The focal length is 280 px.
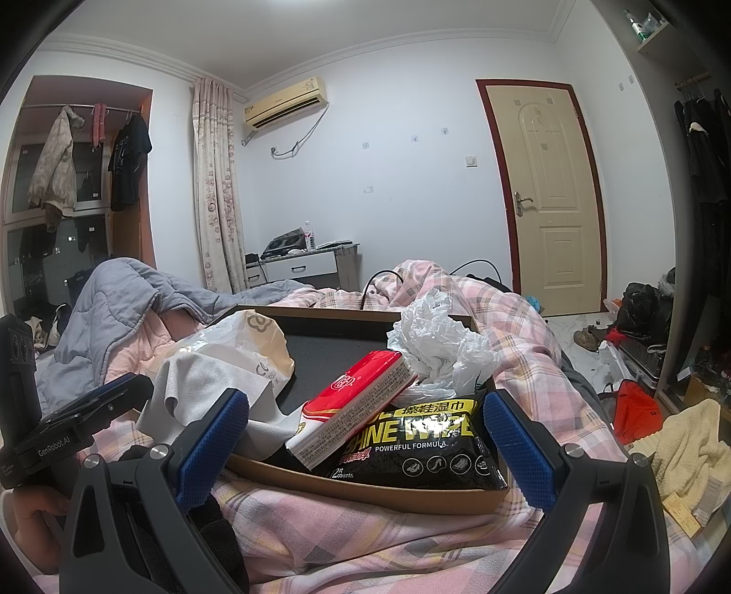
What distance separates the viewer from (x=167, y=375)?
153 millimetres

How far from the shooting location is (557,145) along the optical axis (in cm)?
155.1

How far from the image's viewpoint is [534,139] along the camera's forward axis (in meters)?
1.604

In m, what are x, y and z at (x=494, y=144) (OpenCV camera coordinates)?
(1.015, -1.317, 1.732)

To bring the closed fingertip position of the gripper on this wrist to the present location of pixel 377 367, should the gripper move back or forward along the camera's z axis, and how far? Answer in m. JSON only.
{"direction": "forward", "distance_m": 0.055}

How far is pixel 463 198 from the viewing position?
1.948 meters

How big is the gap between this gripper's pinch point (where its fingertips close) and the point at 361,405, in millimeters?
47

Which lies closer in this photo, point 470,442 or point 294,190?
point 470,442

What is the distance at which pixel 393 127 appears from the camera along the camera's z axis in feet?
6.280

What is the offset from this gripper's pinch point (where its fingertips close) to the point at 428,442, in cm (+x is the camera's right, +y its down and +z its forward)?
(3.5, 3.6, 1.4)

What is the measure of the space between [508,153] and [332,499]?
2.365 meters

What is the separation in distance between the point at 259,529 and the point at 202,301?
867 mm

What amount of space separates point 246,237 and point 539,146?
261.3 centimetres

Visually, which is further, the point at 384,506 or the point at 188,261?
the point at 188,261

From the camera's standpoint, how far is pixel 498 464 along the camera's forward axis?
14.1 centimetres

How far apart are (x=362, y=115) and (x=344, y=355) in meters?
2.358

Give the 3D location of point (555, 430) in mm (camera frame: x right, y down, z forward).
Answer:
(208, 127, 233)

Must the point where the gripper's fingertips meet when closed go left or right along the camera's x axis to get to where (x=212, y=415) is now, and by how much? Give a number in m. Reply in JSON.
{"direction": "left", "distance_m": 0.053}

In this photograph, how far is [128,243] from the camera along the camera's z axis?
142.1cm

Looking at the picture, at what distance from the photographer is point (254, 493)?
14.2 cm

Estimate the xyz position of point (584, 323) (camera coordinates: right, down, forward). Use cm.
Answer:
(169.9, 8.1, 168.2)

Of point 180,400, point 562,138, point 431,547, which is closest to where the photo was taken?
point 431,547

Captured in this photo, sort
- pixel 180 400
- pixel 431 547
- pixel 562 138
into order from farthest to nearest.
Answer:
pixel 562 138 → pixel 180 400 → pixel 431 547

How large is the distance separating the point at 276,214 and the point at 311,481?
2.570 meters

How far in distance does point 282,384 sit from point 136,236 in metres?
1.940

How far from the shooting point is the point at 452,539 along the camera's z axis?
0.121 metres

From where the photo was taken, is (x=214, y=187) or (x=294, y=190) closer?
(x=214, y=187)
